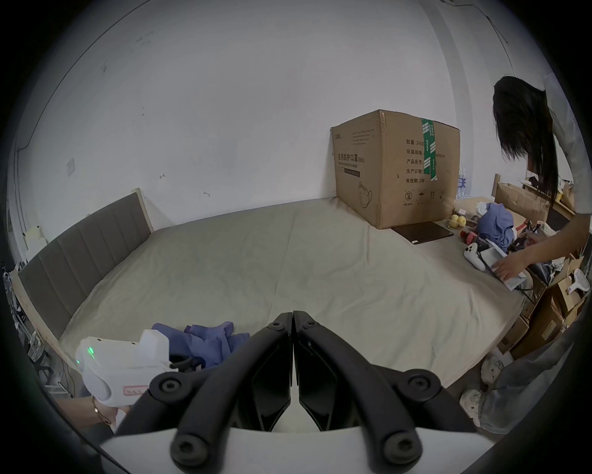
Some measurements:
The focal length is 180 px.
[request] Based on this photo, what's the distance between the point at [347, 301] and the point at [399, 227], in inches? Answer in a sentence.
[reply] In the real scene, the point at [347, 301] and the point at [399, 227] are separated by 19.5 inches, point to point.
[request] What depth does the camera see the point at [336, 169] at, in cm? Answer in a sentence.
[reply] The camera sees the point at [336, 169] at a depth of 111.8 centimetres.
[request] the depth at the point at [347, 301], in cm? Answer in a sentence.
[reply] Along the camera's viewing axis, the point at [347, 301] is 39.5 centimetres out.
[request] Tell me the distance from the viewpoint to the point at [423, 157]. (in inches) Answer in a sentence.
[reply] The distance from the camera to the point at [423, 157] is 22.5 inches.
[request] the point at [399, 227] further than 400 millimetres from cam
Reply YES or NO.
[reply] YES
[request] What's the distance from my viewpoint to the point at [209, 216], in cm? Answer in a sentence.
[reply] In this image, the depth of the point at [209, 216] is roughly 120.1 centimetres.
